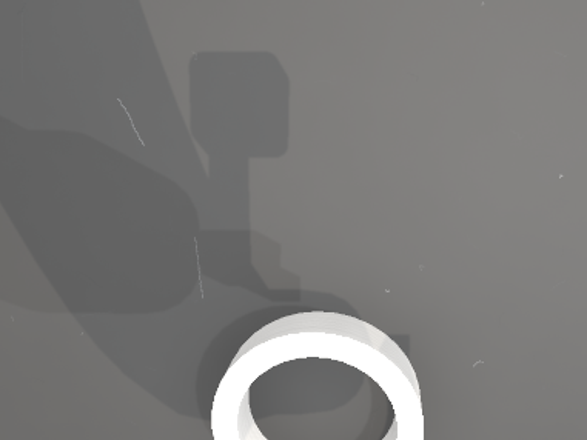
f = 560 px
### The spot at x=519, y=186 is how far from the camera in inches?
About 9 in.

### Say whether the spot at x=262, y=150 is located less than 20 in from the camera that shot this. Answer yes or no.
Yes.

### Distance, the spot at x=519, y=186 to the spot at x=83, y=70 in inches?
About 8 in.

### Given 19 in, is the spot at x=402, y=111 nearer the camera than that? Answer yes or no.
Yes.

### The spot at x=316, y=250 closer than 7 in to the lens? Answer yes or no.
No.

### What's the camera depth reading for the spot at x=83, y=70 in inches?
About 10 in.

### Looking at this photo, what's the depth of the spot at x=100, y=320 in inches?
About 11 in.

